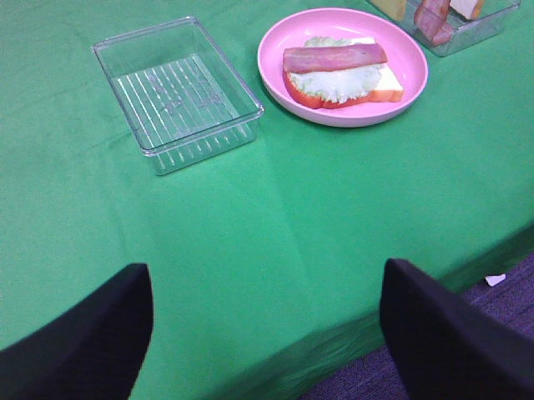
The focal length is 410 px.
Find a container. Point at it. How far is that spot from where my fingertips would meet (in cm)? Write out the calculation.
Where the fingertips would meet: at (265, 289), depth: about 12.1 cm
Container: at (189, 108), depth: about 49.9 cm
Ahead = object depth - fingertip depth = 49.9 - 12.1 = 37.8 cm
Right of the fingertips: about -9.1 cm
Down from the fingertips: about -12.0 cm
Distance = sqrt(ahead^2 + right^2 + down^2) = sqrt(37.8^2 + (-9.1)^2 + (-12.0)^2) = 40.7 cm
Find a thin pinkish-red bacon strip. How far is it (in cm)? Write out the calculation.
Position in the image: (301, 60)
Opposite edges: (282, 61), (386, 55)
Apparent size = sqrt((386 - 282)^2 + (61 - 55)^2) = 104 px
Actual size: about 12.8 cm
Depth = focal length * actual size / apparent size = 410 * 12.8 / 104 = 50.5 cm
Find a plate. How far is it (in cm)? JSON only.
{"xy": [335, 22], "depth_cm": 57.7}
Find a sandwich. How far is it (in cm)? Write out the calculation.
Position in the image: (330, 72)
Opposite edges: (283, 74), (391, 70)
Apparent size = sqrt((391 - 283)^2 + (74 - 70)^2) = 108 px
Actual size: about 13.5 cm
Depth = focal length * actual size / apparent size = 410 * 13.5 / 108 = 51.2 cm
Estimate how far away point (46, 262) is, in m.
0.38
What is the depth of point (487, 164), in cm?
46.3
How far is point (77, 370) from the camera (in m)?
0.07
